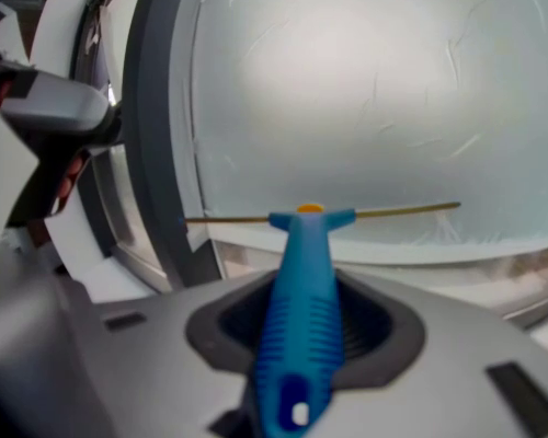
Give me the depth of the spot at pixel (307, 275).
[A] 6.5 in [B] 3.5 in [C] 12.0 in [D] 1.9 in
[B]
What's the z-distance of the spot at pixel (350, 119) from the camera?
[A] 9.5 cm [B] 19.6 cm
[B]
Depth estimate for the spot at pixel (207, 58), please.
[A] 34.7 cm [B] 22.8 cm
[B]
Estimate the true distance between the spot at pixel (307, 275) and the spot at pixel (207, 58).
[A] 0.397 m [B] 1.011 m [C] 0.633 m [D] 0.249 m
[A]
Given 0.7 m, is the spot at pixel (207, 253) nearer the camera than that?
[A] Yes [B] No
[A]
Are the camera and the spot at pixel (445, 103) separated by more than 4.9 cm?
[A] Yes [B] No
[A]
